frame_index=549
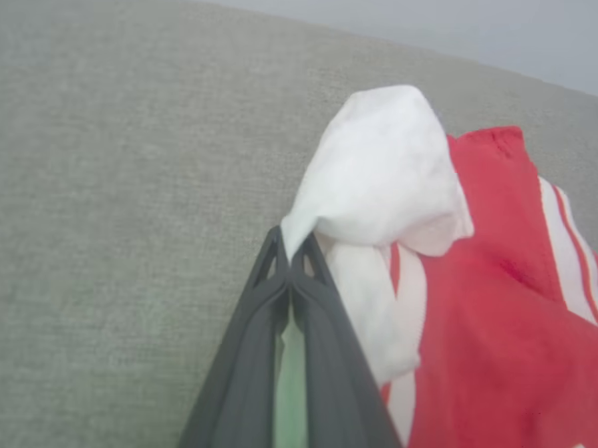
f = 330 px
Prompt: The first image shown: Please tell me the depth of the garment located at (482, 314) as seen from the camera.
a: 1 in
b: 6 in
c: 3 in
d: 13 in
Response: b: 6 in

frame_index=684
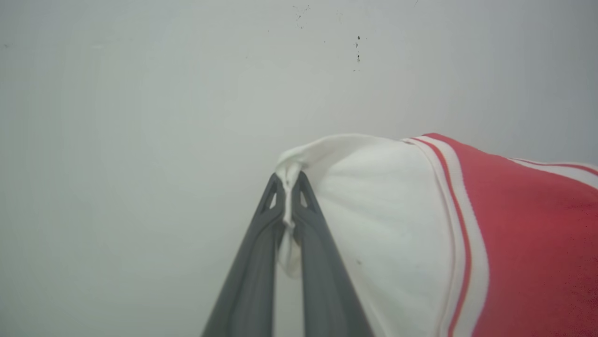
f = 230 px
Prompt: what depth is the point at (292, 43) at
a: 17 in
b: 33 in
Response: a: 17 in

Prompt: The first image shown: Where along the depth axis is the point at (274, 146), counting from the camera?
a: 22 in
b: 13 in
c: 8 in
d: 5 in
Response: c: 8 in

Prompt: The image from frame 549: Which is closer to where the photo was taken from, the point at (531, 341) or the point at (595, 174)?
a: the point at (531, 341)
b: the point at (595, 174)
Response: a: the point at (531, 341)

